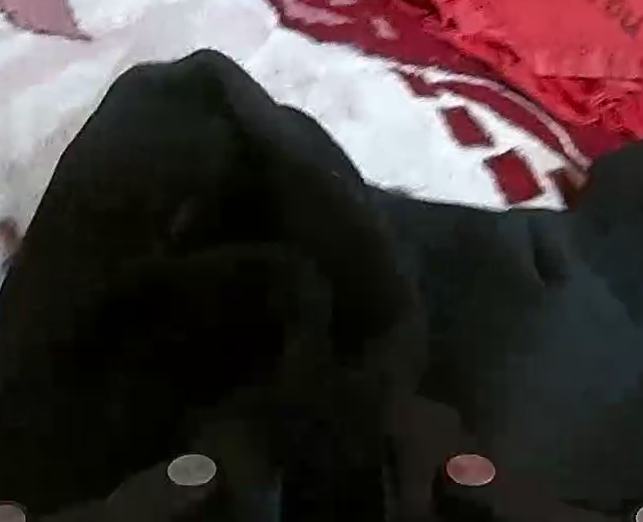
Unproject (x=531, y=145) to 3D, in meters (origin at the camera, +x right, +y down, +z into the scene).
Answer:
(0.098, -0.053, 0.274)

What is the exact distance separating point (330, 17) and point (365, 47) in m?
0.021

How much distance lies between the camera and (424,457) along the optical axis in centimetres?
8.8

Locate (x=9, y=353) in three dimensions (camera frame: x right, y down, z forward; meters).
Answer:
(-0.071, 0.022, 0.127)

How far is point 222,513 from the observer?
0.078m

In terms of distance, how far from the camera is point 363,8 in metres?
0.273

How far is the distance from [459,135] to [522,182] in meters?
0.035

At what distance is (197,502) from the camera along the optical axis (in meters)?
0.077

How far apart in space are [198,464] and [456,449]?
38 millimetres

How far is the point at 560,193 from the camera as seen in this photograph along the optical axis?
26.5 cm

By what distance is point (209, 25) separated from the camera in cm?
21.7

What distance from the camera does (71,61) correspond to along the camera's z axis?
7.51 inches

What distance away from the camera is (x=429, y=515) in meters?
0.078

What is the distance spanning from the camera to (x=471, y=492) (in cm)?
7.8

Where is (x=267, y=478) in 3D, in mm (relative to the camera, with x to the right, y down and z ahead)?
(-8, 31, 85)
